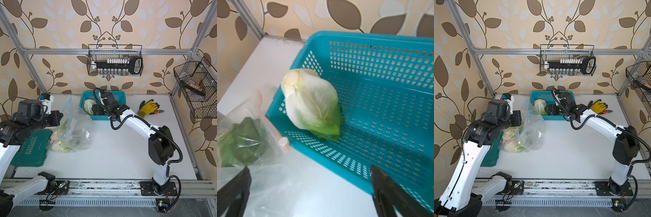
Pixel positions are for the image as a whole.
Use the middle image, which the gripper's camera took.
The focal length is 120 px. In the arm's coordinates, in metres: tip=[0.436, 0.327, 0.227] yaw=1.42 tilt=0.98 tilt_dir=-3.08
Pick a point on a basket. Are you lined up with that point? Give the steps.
Basket: pixel (395, 40)
Going straight down, the gripper lands at: (337, 175)
Error right in the picture ~ 0.144 m
Error up in the picture ~ 0.215 m
Picture right, in the arm's axes = (cos(yaw), sin(yaw)) = (cos(1.42), sin(1.42)) = (0.150, 0.989)
Picture up, in the arm's axes = (-sin(yaw), cos(yaw)) = (-0.989, 0.150)
Move = error right * picture right + error up * picture up = 0.144 * (0.150, 0.989) + 0.215 * (-0.989, 0.150) = (-0.191, 0.175) m
Goal = tip + move = (0.436, 0.327) + (-0.191, 0.175) = (0.245, 0.502) m
Distance to move = sqrt((-0.191)**2 + 0.175**2) = 0.259 m
Lined up (within 0.02 m)? 0.259 >= 0.02, so no
